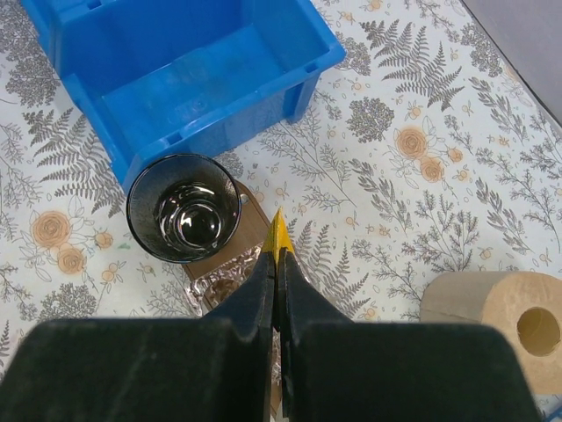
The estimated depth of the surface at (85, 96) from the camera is 339 millimetres.
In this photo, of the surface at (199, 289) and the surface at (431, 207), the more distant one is the surface at (431, 207).
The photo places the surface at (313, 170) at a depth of 408 millimetres.
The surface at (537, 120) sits 448 millimetres from the camera.
